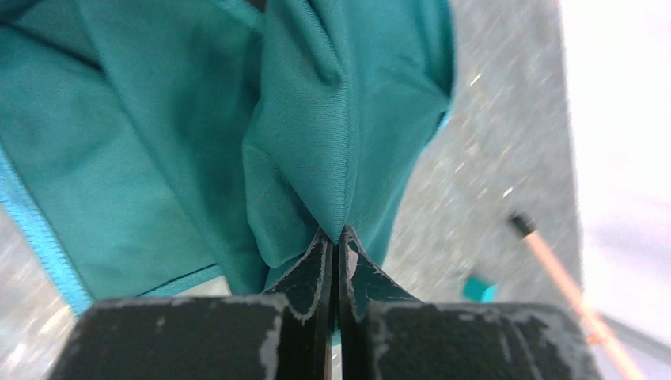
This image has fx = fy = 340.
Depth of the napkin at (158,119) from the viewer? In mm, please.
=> about 159 millimetres
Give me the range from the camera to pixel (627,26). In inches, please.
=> about 13.7 inches
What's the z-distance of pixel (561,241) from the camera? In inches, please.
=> about 22.1 inches
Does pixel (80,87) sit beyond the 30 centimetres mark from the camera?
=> no
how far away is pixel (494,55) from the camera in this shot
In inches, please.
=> about 12.1 inches
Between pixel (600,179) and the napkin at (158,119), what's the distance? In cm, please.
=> about 59.4 centimetres
